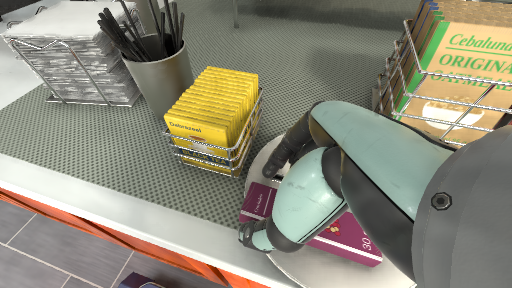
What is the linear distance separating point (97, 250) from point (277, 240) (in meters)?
1.303

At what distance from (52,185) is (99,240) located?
43.02 inches

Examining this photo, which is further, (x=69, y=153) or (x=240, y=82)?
(x=69, y=153)

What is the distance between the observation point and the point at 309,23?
0.492 meters

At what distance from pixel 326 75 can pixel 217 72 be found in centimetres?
20.5

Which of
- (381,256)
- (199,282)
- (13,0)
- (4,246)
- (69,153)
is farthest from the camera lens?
(4,246)

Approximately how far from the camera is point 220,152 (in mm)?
211

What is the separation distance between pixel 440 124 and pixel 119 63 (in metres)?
0.410

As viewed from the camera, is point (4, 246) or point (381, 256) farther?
point (4, 246)

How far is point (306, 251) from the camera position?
183 millimetres

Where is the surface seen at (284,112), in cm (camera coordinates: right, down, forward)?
(4.0, -4.5, 30.3)

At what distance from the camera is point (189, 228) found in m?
0.204

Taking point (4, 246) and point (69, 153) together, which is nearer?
point (69, 153)

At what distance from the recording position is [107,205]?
0.220 m

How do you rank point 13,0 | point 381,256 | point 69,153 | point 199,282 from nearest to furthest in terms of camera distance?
point 381,256, point 69,153, point 13,0, point 199,282

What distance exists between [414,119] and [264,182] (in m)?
0.185

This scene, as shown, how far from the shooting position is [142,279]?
2.873ft

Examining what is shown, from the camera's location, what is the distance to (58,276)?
97.2cm

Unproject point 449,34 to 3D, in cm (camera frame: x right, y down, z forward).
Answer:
(17.8, -10.1, 19.7)

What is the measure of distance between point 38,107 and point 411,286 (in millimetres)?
492

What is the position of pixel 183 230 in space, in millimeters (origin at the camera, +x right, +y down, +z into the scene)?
(-69, 82, 203)

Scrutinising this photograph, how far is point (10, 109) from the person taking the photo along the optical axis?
1.031 ft

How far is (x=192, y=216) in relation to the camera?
0.212 m
